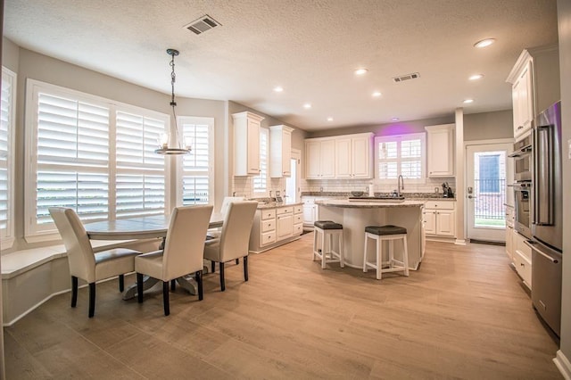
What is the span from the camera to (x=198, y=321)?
246cm

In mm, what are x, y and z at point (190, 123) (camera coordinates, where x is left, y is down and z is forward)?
(1668, -1167, 4867)

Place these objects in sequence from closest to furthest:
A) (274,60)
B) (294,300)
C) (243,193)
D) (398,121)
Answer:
(294,300) < (274,60) < (243,193) < (398,121)

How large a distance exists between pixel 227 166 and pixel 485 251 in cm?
486

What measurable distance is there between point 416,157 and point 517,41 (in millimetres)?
3566

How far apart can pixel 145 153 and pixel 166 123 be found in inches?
26.0

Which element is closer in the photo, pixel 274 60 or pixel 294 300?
pixel 294 300

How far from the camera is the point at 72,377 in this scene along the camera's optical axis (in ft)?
5.82

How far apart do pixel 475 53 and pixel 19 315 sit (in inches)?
216

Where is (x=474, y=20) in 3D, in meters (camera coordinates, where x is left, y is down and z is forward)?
(-1.79, -1.60, 2.63)

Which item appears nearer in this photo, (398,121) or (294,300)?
(294,300)

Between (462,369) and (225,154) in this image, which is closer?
(462,369)

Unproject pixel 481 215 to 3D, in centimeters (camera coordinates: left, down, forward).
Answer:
(-410, 53, 581)

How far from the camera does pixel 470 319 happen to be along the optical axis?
8.09 ft

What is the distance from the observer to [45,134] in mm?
3279

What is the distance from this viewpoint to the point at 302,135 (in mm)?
7602

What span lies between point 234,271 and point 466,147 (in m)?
5.41

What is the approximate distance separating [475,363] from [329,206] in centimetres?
248

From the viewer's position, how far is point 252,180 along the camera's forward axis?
5566 millimetres

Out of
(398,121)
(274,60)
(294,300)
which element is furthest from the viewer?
(398,121)

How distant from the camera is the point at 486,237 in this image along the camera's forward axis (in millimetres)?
5770

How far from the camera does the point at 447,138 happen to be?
5883 millimetres

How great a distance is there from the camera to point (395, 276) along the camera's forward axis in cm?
356
